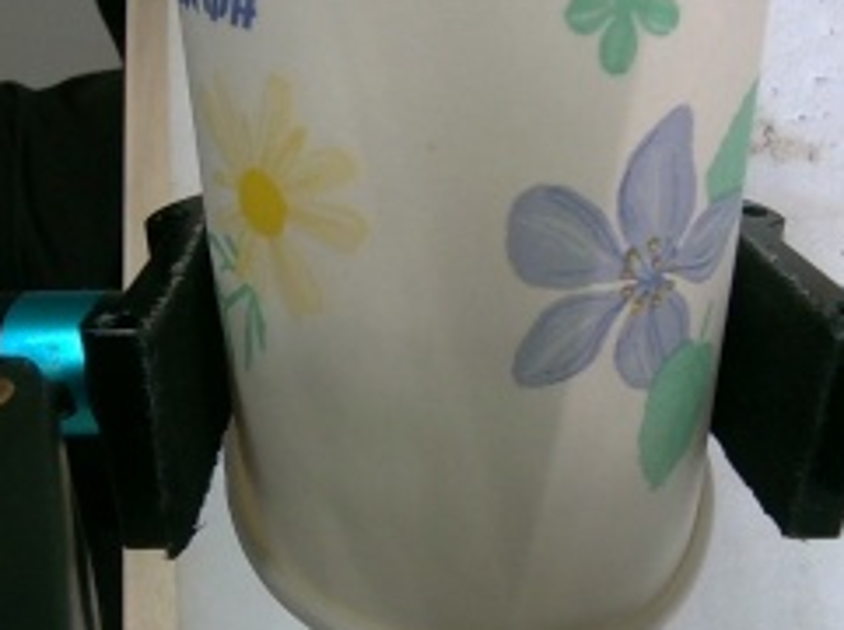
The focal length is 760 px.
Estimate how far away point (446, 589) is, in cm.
8.5
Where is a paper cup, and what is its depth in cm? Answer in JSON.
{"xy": [460, 271], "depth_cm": 7.2}
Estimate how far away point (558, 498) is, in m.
0.081
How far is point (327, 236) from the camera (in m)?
0.074
